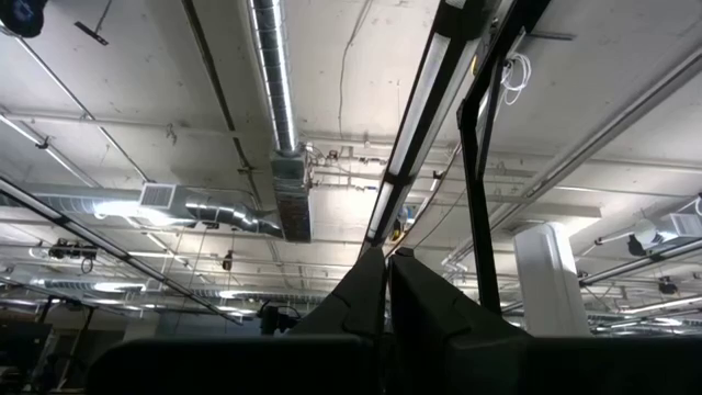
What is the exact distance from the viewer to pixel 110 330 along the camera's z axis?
468.6 cm

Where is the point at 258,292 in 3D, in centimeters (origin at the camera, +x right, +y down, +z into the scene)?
(-135.4, 129.1, 500.6)

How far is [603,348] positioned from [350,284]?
0.049m

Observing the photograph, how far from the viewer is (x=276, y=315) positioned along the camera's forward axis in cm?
124.8

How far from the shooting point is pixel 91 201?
2.962 meters

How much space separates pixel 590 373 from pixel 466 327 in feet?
0.083

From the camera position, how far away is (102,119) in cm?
230.7

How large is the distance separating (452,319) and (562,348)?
0.029 metres

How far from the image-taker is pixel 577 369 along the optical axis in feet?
0.114

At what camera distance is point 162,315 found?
489.4 centimetres

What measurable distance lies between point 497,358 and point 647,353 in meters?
0.014

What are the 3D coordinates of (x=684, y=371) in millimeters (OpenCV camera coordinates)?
(33, 17, 35)

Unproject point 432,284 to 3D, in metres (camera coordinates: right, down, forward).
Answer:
(0.017, 0.018, 0.078)

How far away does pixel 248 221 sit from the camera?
311.2 centimetres

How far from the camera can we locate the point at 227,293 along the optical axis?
4903 millimetres

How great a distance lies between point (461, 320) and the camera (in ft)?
0.203

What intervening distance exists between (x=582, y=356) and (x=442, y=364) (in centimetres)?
2.8
